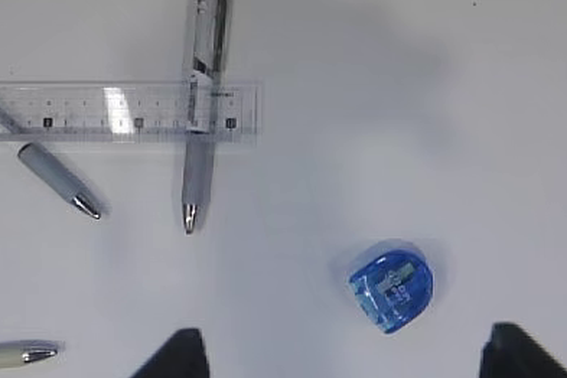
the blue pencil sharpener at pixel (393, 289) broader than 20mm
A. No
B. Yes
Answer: B. Yes
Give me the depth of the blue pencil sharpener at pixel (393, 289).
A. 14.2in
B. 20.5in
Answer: A. 14.2in
